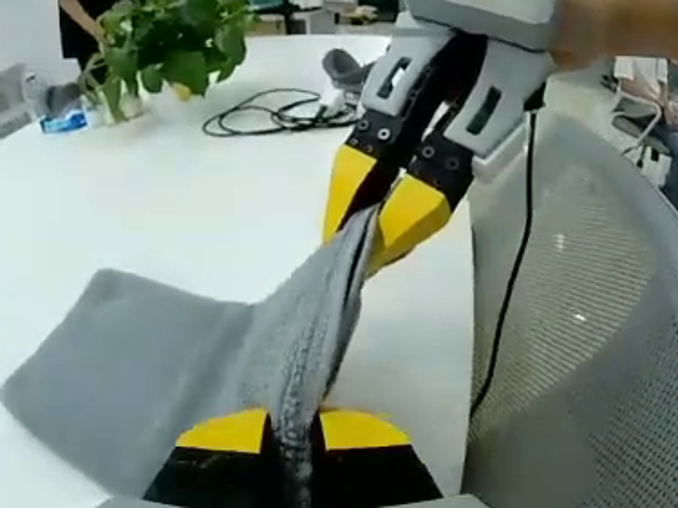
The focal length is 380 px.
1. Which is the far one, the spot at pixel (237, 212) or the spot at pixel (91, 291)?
The spot at pixel (237, 212).
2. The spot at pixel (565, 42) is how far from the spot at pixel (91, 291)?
Approximately 44.7 cm.
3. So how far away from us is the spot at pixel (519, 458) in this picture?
Approximately 22.1 cm.
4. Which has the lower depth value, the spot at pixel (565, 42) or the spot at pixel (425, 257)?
The spot at pixel (565, 42).
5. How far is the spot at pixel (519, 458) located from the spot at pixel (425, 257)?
Approximately 22.2 cm.
